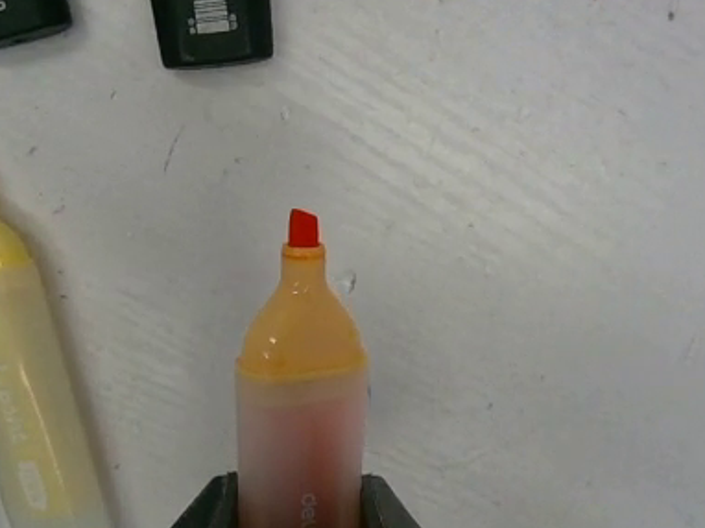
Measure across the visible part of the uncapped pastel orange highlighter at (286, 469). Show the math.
Physical size ≈ 2.2 cm
Opposite edges: (238, 469), (360, 469)
Size in the image = 360 − 238 = 122 px
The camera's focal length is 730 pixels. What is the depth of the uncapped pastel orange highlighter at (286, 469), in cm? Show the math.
Depth = focal length × physical size / size in the image = 730 × 2.2 / 122 = 13.2 cm
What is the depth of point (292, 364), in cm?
11.9
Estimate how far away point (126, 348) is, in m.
0.177
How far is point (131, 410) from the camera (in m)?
0.181
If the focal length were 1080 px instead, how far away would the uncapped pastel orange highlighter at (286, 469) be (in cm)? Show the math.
Depth = focal length × physical size / size in the image = 1080 × 2.2 / 122 = 19.5 cm
